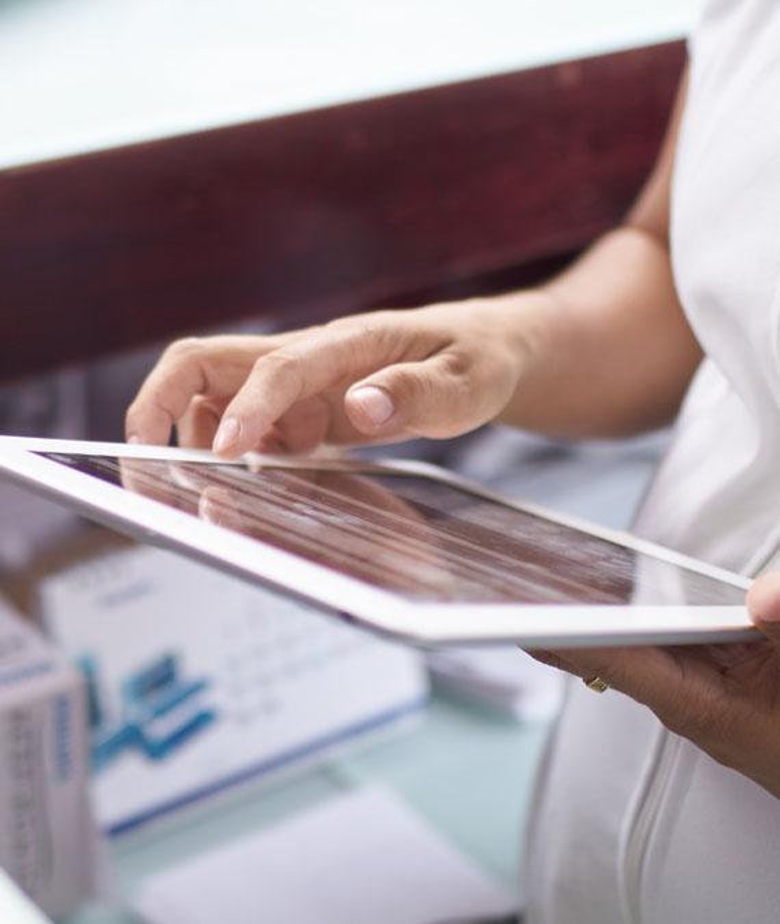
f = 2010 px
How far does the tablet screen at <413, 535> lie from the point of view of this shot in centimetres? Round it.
56 cm
